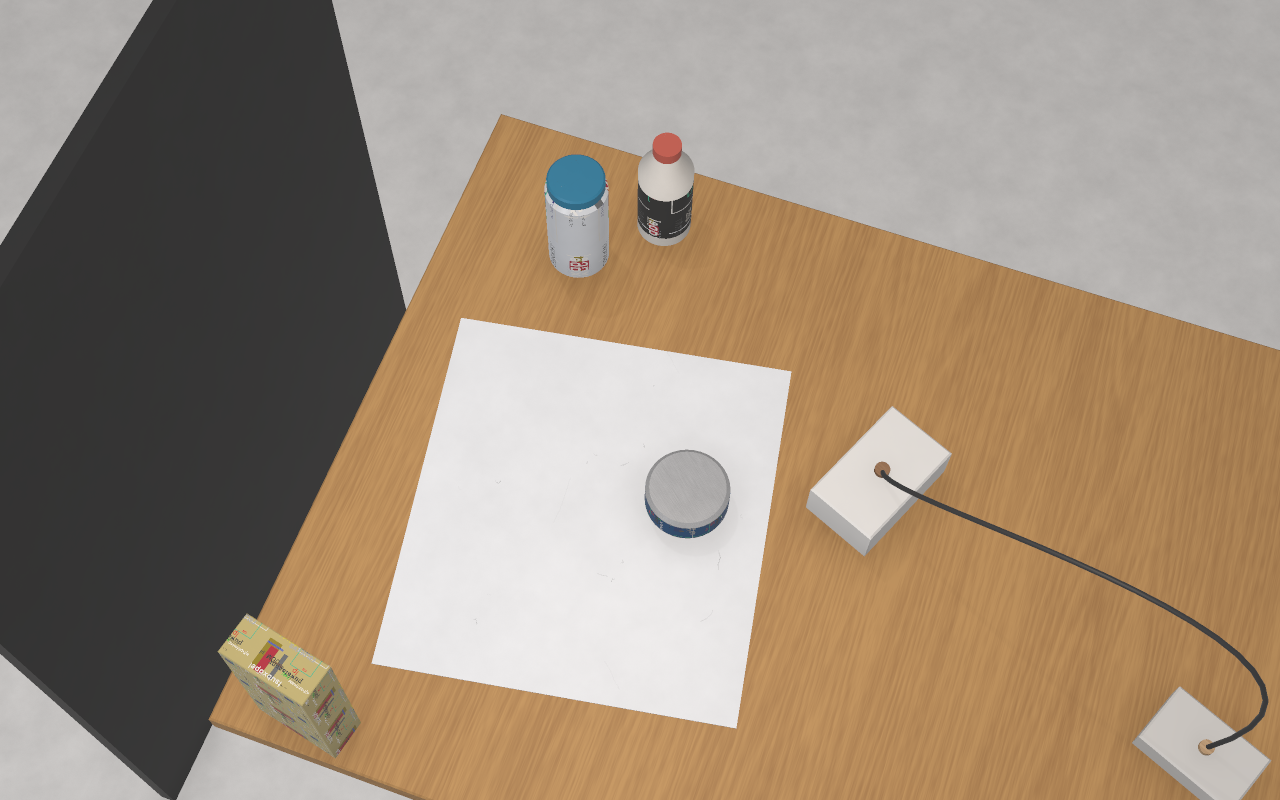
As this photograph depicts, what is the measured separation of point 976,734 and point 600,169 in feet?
2.18

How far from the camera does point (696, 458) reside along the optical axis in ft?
5.36

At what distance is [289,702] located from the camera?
1396 mm

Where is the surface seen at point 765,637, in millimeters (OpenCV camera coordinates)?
(122, 231, 1590)

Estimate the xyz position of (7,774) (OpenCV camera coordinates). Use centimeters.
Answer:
(-82.9, 49.1, 214.0)

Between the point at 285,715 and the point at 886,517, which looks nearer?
the point at 285,715

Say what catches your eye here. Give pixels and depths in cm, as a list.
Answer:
- jar [577, 215]: 164.9 cm
- can [687, 493]: 161.7 cm

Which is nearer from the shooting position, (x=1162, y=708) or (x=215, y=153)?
(x=1162, y=708)

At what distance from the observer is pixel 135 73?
1436mm

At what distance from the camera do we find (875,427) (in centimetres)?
163.7

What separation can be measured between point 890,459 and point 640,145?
1101 millimetres

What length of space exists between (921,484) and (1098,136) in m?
1.20

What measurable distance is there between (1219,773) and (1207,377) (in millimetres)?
430

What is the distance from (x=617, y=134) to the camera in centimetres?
259.8

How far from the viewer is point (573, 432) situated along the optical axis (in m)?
1.68

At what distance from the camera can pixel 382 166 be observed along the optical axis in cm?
256.6

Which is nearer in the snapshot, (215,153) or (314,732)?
(314,732)

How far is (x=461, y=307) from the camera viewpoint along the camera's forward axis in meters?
1.75
